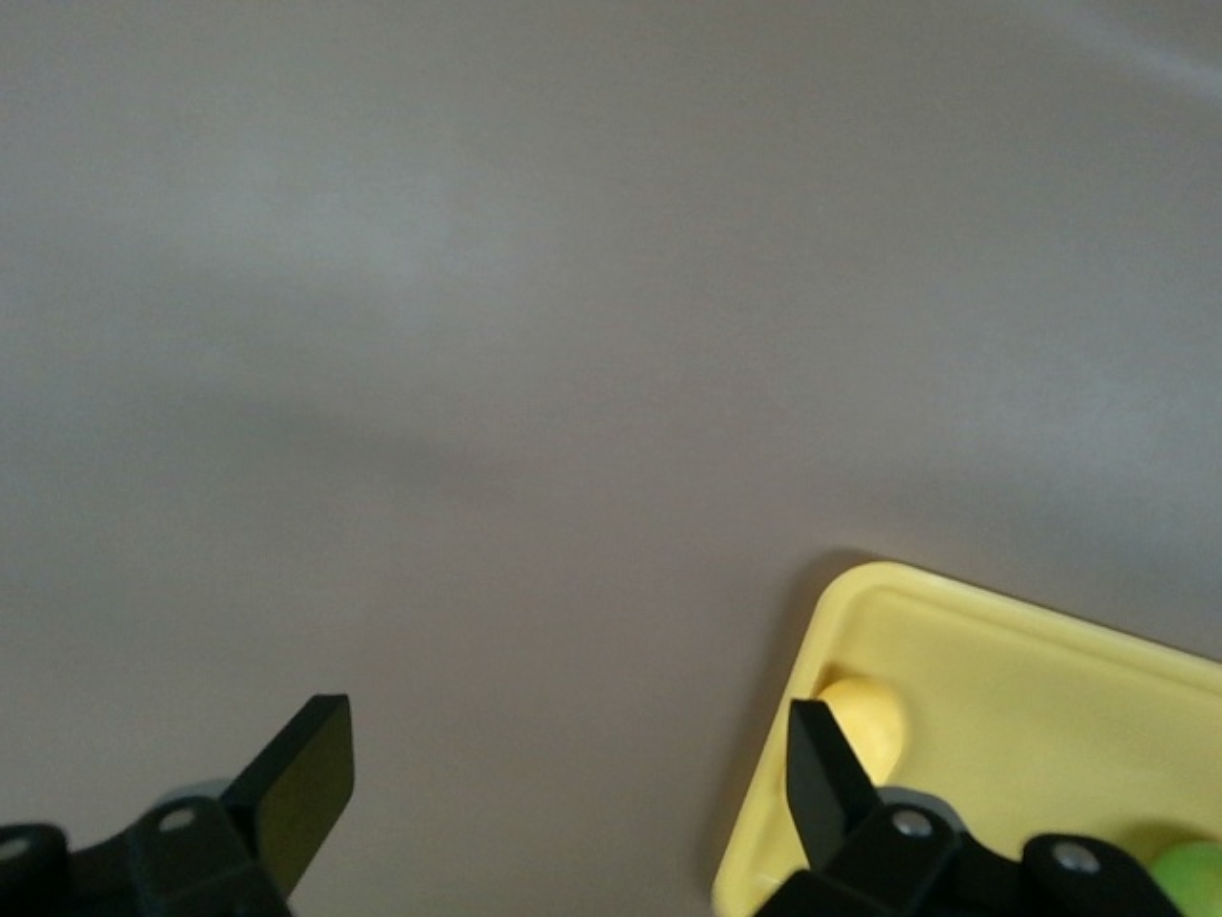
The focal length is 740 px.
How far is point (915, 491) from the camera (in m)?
0.433
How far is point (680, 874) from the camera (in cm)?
48.9
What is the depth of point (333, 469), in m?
0.487
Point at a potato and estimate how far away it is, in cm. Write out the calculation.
Pixel: (863, 719)
Edge pixels: (847, 678), (898, 759)
Size in pixels = √((898 − 847)² + (759 − 678)²) = 96 px
True size ≈ 5.9 cm
Distance = focal length × true size ÷ size in pixels = 740 × 5.9 ÷ 96 = 45.5 cm
